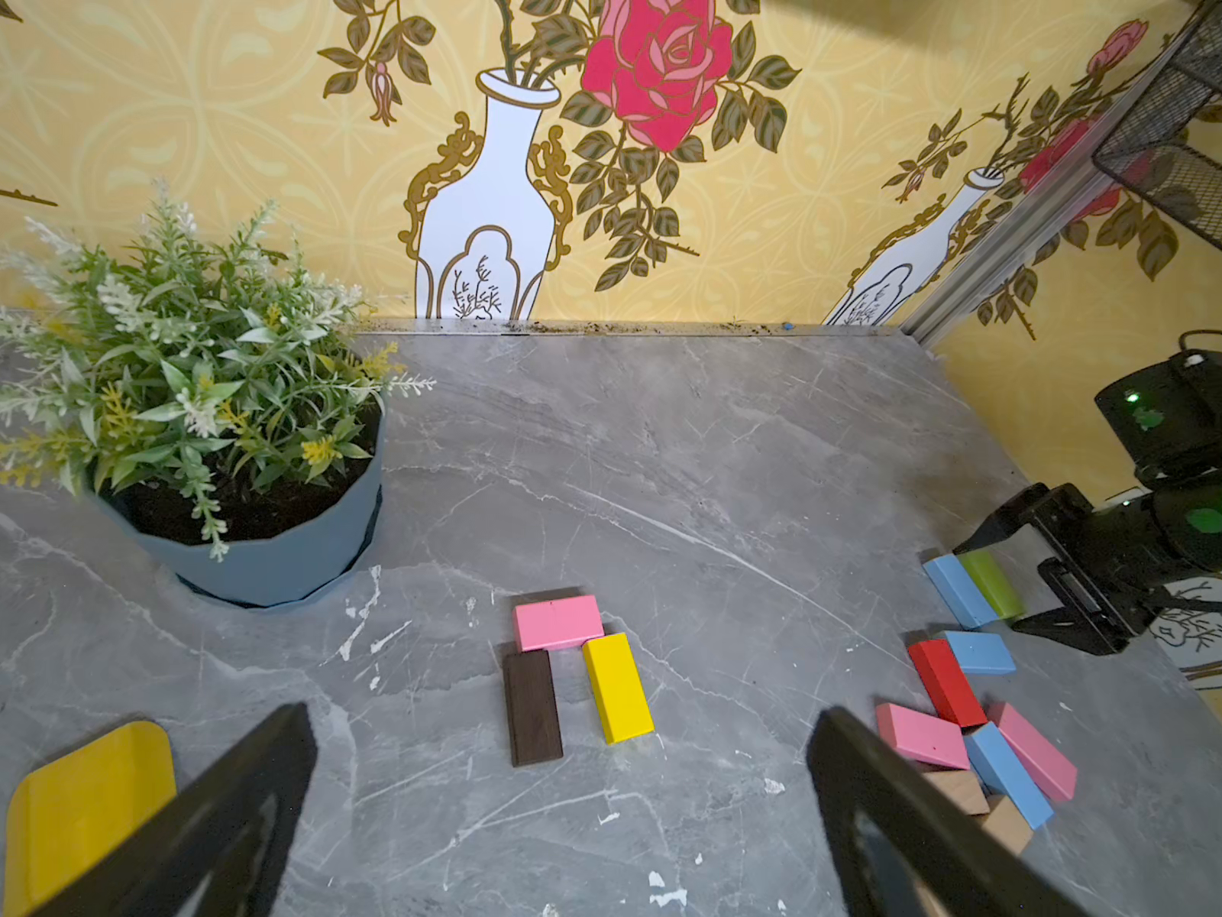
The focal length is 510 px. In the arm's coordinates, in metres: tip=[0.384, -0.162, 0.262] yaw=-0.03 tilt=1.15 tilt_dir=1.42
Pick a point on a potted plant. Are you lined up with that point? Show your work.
Potted plant: at (244, 414)
Going straight down, the gripper lands at: (436, 824)
Offset right in the image ~ -0.107 m
Offset up in the image ~ 0.116 m
Image right, in the arm's axes = (cos(yaw), sin(yaw)) = (cos(-0.03), sin(-0.03)) = (1.000, -0.030)
Image up, in the arm's axes = (-sin(yaw), cos(yaw)) = (0.030, 1.000)
Move = offset right * image right + offset up * image up = -0.107 * (1.000, -0.030) + 0.116 * (0.030, 1.000) = (-0.104, 0.119) m
Goal = tip + move = (0.384, -0.162) + (-0.104, 0.119) = (0.280, -0.043) m
Length of the move = sqrt((-0.104)**2 + 0.119**2) = 0.158 m
Lined up (within 0.02 m)? 0.158 >= 0.02, so no
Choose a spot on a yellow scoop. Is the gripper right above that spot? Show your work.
Yellow scoop: at (88, 800)
Going straight down, the gripper lands at: (436, 824)
Offset right in the image ~ -0.167 m
Offset up in the image ~ 0.005 m
Image right, in the arm's axes = (cos(yaw), sin(yaw)) = (cos(-0.03), sin(-0.03)) = (1.000, -0.030)
Image up, in the arm's axes = (-sin(yaw), cos(yaw)) = (0.030, 1.000)
Move = offset right * image right + offset up * image up = -0.167 * (1.000, -0.030) + 0.005 * (0.030, 1.000) = (-0.167, 0.010) m
Goal = tip + move = (0.384, -0.162) + (-0.167, 0.010) = (0.217, -0.152) m
Length of the move = sqrt((-0.167)**2 + 0.010**2) = 0.167 m
Lined up (within 0.02 m)? 0.167 >= 0.02, so no
